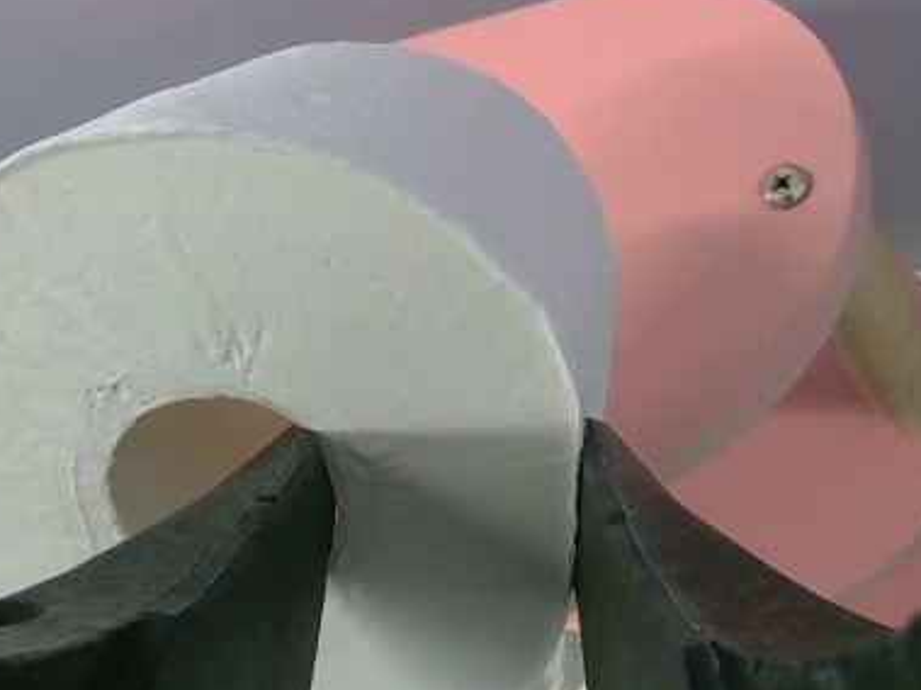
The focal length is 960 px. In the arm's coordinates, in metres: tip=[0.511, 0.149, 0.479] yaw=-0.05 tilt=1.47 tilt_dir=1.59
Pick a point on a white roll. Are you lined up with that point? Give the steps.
White roll: pixel (338, 239)
Going straight down, the gripper lands at: (451, 444)
Error right in the picture ≈ 0.013 m (as if seen from straight overhead; perspective puts the point's pixel left of the landing spot)
Error up in the picture ≈ 0.008 m
Picture right, in the arm's axes = (cos(yaw), sin(yaw)) = (cos(-0.05), sin(-0.05)) = (0.999, -0.050)
Picture up, in the arm's axes = (-sin(yaw), cos(yaw)) = (0.050, 0.999)
Move = error right · picture right + error up · picture up = 0.013 · (0.999, -0.050) + 0.008 · (0.050, 0.999) = (0.013, 0.007) m
New position = tip + move = (0.511, 0.149) + (0.013, 0.007) = (0.524, 0.156) m
Length of the move = √(0.013² + 0.007²) = 0.015 m
Lined up (within 0.02 m)? 0.015 < 0.02, so yes
